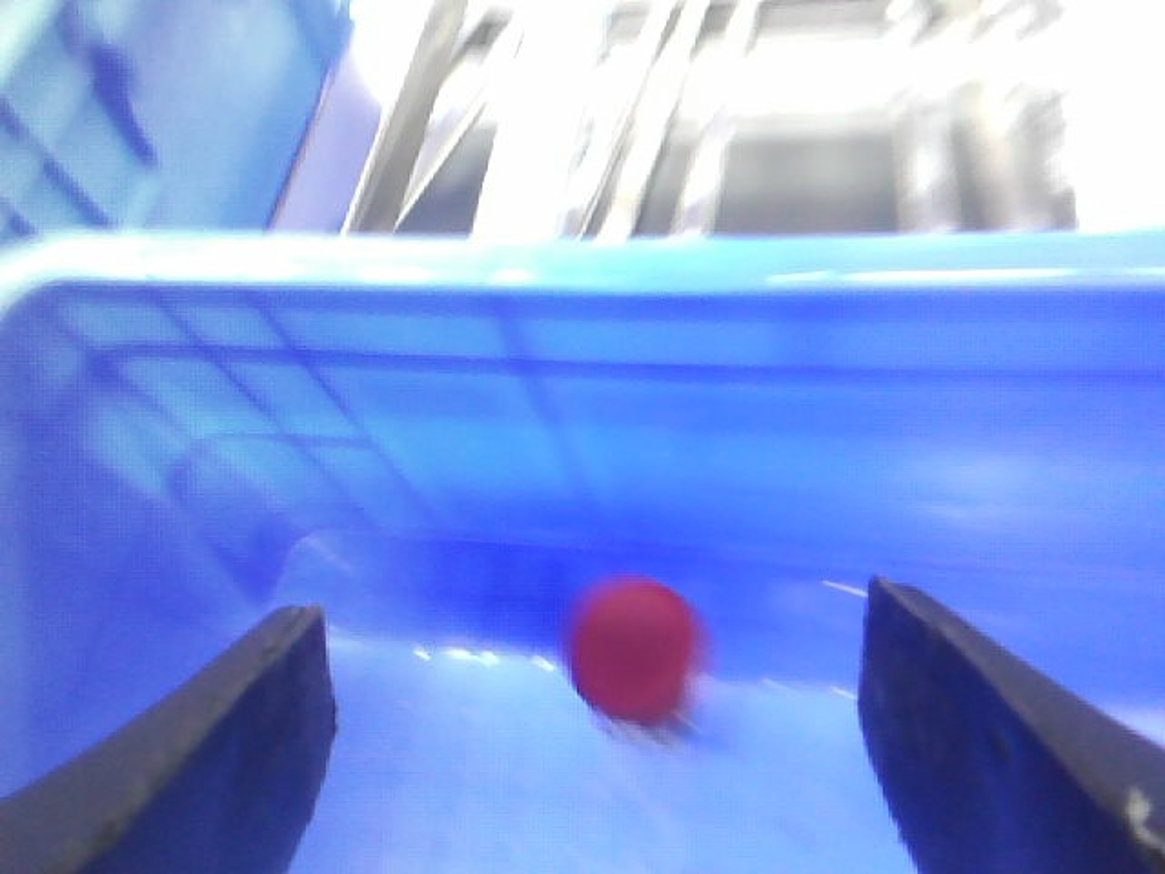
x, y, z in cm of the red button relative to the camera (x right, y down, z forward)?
(1.8, 6.3, 25.9)

